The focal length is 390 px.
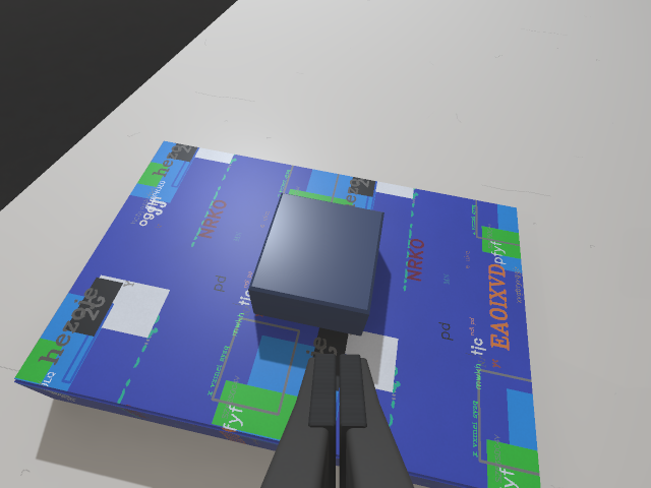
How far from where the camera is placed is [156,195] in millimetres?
201

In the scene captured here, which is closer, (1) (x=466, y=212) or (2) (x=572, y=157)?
(1) (x=466, y=212)

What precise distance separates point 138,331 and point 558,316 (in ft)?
0.676

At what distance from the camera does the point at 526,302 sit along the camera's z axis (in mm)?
213

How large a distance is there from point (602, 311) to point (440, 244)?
101mm

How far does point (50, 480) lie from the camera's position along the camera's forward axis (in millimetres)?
157

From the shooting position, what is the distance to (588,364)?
196 millimetres

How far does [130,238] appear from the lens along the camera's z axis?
0.610ft

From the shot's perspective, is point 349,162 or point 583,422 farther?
point 349,162

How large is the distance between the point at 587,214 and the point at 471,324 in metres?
0.140

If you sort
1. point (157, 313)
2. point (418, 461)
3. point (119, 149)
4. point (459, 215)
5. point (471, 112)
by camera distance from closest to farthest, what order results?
1. point (418, 461)
2. point (157, 313)
3. point (459, 215)
4. point (119, 149)
5. point (471, 112)

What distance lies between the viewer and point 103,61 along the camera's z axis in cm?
133.6

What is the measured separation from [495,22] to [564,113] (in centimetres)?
13.1

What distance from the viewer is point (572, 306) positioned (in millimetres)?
213

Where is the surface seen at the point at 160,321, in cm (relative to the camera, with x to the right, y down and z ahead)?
(-6.9, 3.2, 16.5)

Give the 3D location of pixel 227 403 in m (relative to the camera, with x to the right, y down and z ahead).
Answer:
(-0.037, 0.060, 0.149)

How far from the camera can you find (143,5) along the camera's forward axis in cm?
154.6
